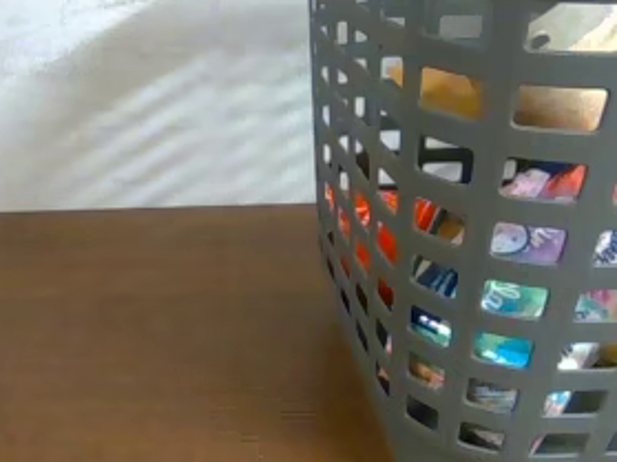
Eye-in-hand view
How far back from the lens is the spot at (182, 69)?
Answer:
57.8 cm
Report the point-to-point distance between the spot at (520, 321) and the spot at (51, 27).
Answer:
43.4 cm
Compare the depth of the spot at (124, 222) and the spot at (578, 144). Which is farther?
Answer:
the spot at (124, 222)
dist the spot at (578, 144) to the spot at (182, 69)?
Answer:
40.5 cm
Which is farther from the spot the photo was taken from, the spot at (520, 321) or the spot at (233, 235)?
Answer:
the spot at (233, 235)
In terms of distance to the camera, which is greater: the spot at (569, 312) or the spot at (51, 27)?
Answer:
the spot at (51, 27)
What's the as-the-crow-flies distance from the spot at (569, 312) to the spot at (233, 235)?
Answer:
35.1 cm
